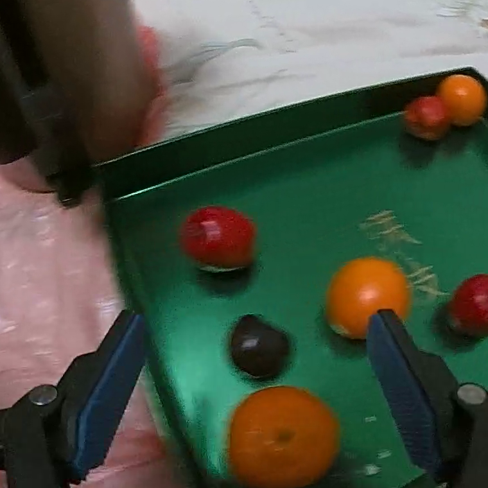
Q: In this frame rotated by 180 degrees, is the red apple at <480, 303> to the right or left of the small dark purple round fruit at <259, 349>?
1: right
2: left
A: 2
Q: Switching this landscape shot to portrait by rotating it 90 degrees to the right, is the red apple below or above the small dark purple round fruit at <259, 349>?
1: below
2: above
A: 1
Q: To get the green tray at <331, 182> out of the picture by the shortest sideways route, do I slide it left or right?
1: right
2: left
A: 1
